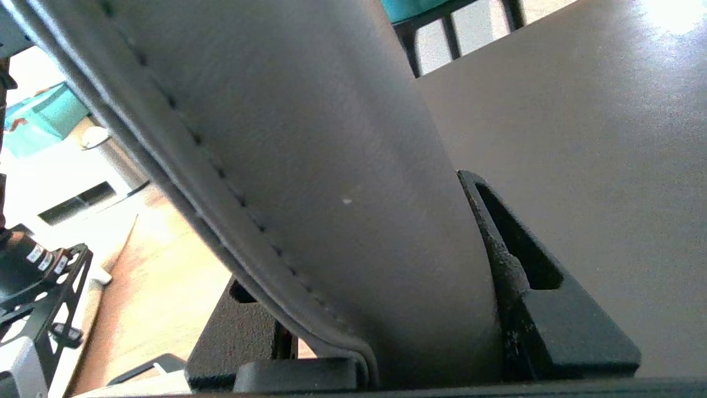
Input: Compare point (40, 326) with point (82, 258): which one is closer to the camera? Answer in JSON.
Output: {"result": "point (40, 326)"}
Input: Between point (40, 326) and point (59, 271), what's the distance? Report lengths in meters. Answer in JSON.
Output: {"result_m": 0.112}
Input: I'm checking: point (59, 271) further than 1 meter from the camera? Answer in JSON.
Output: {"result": false}
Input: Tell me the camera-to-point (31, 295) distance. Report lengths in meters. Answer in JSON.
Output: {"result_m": 0.579}
